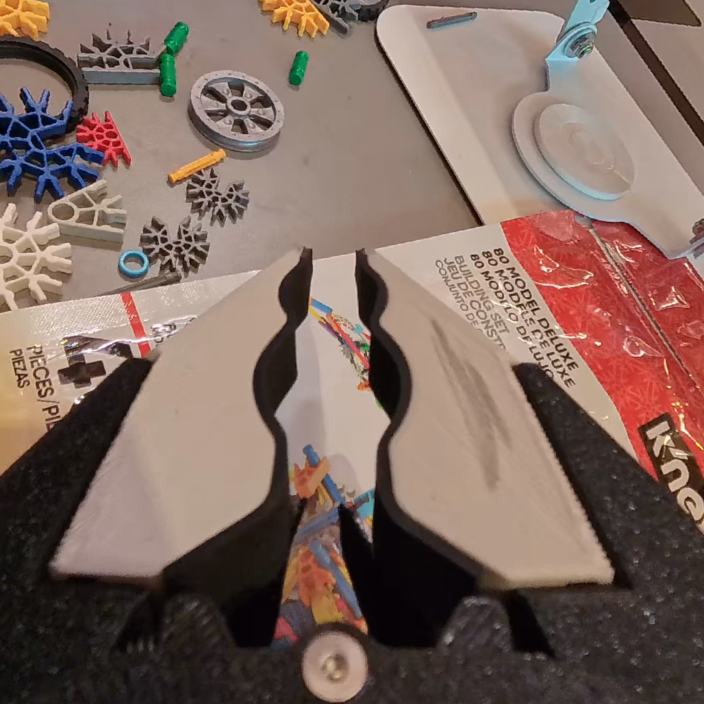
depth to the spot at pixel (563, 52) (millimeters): 311
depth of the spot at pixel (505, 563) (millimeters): 67
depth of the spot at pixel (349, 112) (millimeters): 247
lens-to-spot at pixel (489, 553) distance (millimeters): 68
